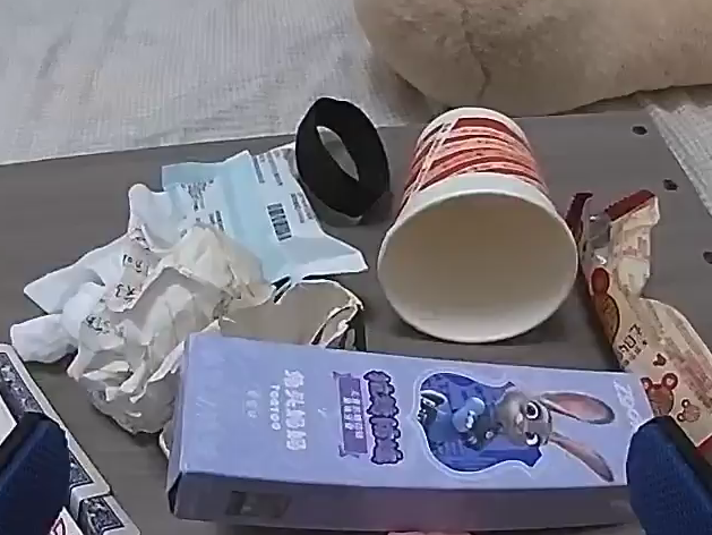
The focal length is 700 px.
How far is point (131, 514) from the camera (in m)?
0.220
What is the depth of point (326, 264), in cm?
25.8
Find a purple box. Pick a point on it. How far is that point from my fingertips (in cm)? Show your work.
Where the fingertips would meet: pixel (350, 406), depth ~ 13.1 cm
Purple box: pixel (283, 435), depth ~ 16.9 cm
Forward = object depth - fingertip depth = 16.9 - 13.1 = 3.8 cm
Right of the fingertips ~ -1.7 cm
Down from the fingertips ~ 1.8 cm
Distance = sqrt(forward**2 + right**2 + down**2) = sqrt(3.8**2 + (-1.7)**2 + 1.8**2) = 4.5 cm
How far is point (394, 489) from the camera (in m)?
0.168
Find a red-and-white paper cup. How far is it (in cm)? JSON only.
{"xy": [478, 251], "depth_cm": 24.6}
